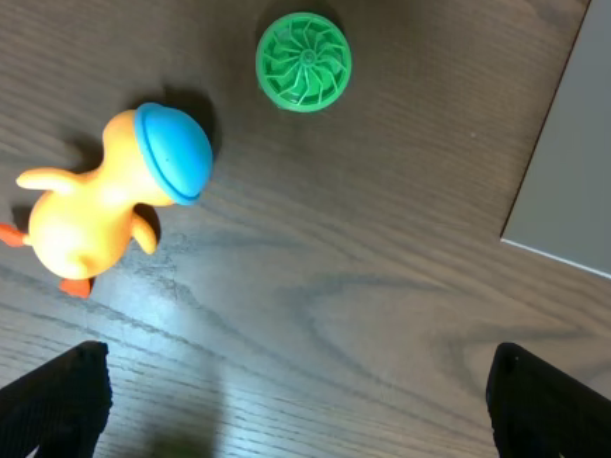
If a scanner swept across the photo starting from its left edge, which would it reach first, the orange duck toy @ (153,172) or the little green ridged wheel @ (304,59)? the orange duck toy
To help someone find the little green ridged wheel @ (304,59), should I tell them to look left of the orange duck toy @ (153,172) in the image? no
